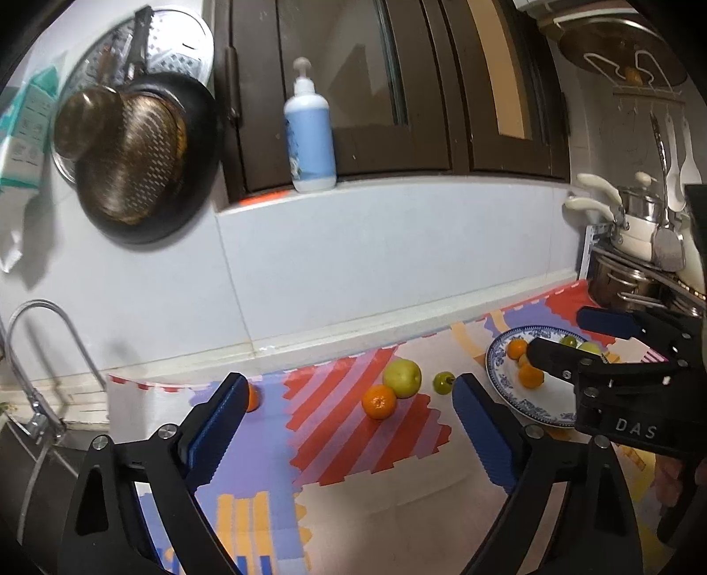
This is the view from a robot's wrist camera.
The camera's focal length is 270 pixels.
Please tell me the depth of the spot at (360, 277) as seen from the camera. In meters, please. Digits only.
0.374
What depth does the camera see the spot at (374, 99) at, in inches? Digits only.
13.5
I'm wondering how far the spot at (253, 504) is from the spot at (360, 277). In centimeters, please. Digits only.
31.1
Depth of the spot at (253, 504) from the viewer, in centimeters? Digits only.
20.4
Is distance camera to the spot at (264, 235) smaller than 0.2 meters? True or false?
False
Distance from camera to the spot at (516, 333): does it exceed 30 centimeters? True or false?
True
